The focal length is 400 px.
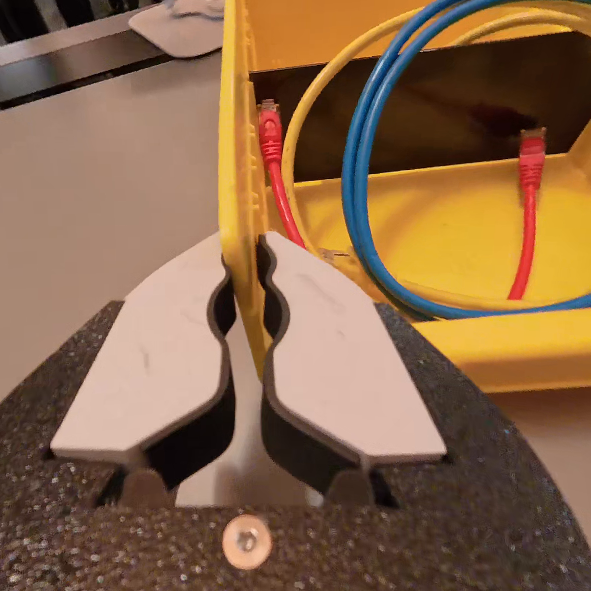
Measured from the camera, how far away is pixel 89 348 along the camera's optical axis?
7.8 centimetres

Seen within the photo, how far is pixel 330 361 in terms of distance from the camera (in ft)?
0.266

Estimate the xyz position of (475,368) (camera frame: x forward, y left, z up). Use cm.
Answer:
(14.1, -5.8, -2.4)

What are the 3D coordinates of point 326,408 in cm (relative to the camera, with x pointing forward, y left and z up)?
(7.2, -0.5, -1.9)

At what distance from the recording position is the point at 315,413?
0.071 m

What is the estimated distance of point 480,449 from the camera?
6.9cm

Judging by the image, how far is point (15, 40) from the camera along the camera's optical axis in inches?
57.03

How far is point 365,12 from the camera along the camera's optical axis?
0.964 feet

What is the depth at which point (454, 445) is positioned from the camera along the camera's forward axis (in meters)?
0.069

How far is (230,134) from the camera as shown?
0.436 ft

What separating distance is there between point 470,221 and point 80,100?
35.3 centimetres

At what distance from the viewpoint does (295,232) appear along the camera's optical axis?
187mm

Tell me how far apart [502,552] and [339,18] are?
340 mm

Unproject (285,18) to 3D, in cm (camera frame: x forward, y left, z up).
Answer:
(28.7, 0.9, 20.9)
